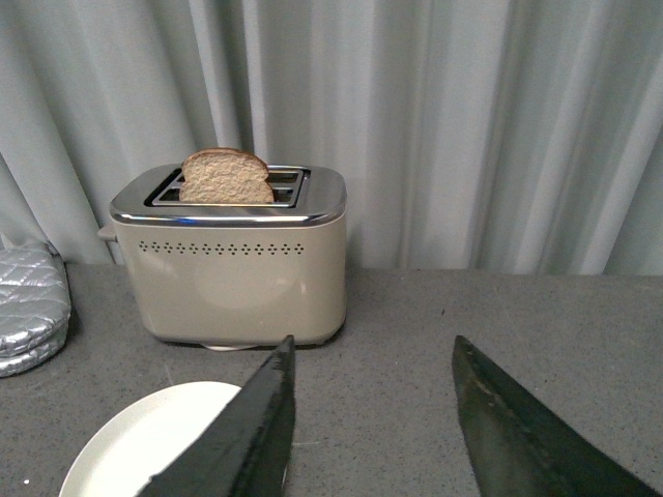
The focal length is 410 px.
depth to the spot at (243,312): 45.9 centimetres
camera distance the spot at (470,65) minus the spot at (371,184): -9.4 centimetres
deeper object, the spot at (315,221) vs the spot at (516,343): The spot at (516,343)
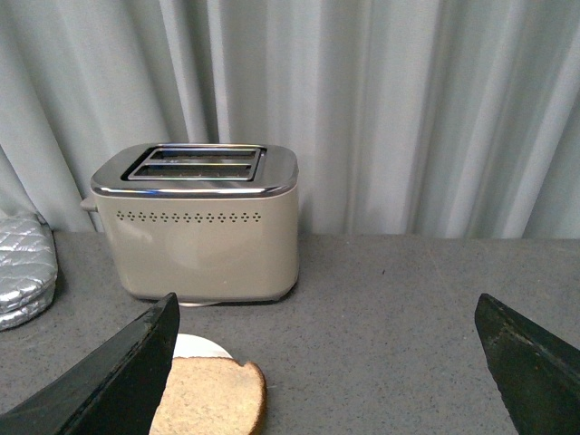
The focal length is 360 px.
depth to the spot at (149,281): 47.6 centimetres
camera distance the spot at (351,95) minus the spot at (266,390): 18.4 centimetres
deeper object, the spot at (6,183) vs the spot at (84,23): The spot at (6,183)
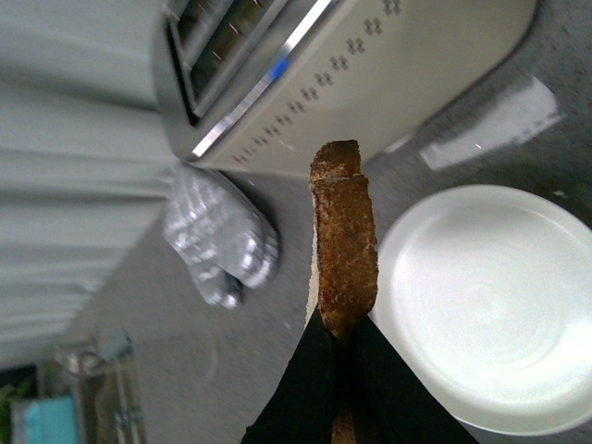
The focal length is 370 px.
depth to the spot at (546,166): 26.4 centimetres
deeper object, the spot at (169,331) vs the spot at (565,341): The spot at (169,331)
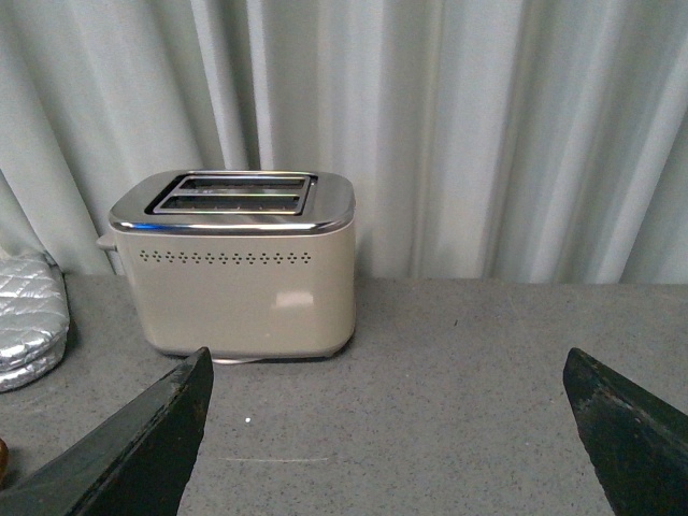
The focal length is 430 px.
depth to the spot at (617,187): 60.0 centimetres
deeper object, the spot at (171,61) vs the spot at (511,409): The spot at (171,61)
